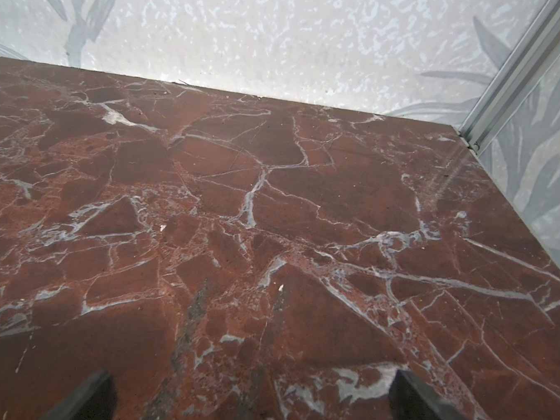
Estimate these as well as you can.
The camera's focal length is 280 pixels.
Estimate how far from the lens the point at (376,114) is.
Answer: The point at (376,114) sits about 41.8 centimetres away.
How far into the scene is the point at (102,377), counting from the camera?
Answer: The camera is 8.0 centimetres from the point at (102,377).
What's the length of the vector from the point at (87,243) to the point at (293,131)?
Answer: Best guess: 24.7 centimetres.
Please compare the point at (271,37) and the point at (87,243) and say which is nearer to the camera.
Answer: The point at (87,243), I think.
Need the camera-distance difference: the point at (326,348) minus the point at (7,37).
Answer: Depth difference is -18.7 centimetres.
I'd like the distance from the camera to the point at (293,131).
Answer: Its depth is about 34.7 centimetres.
